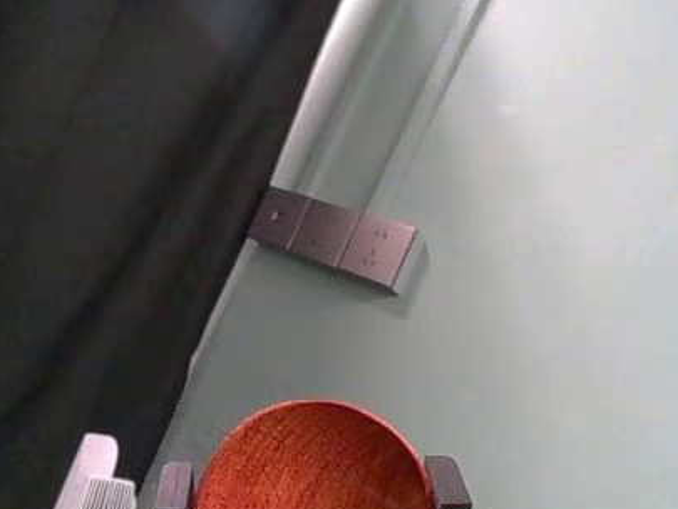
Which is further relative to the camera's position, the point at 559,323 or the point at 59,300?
the point at 59,300

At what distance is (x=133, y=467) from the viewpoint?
3.052 feet

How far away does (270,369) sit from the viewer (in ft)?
3.055

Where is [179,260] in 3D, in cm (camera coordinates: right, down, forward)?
(-22.9, 0.8, 93.1)

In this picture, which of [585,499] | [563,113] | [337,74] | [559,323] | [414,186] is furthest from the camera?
[337,74]

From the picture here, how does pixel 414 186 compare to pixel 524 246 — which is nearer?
pixel 524 246

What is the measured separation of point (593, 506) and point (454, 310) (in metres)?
0.257

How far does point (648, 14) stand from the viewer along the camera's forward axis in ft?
2.729

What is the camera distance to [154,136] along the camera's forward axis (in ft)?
2.862

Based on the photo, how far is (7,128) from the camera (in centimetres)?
75.2

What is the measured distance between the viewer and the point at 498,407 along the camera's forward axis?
0.782 metres

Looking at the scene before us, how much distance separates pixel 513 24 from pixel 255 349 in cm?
57.2

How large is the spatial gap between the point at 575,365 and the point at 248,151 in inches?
20.26

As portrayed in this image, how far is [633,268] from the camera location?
2.501 feet

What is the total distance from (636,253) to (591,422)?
19.2 cm

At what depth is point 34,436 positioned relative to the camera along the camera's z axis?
86.5 centimetres

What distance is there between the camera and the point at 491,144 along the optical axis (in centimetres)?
87.7

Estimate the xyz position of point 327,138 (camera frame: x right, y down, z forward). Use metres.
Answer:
(-0.019, -0.174, 0.987)

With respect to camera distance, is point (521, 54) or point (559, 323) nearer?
point (559, 323)

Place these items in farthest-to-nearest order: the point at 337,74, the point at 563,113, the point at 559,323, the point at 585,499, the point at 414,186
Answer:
the point at 337,74 > the point at 414,186 > the point at 563,113 > the point at 559,323 > the point at 585,499

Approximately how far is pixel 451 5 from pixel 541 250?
0.388 m

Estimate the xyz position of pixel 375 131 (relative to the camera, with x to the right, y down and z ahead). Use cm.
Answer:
(5.1, -17.7, 95.8)

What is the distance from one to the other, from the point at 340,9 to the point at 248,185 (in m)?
0.309
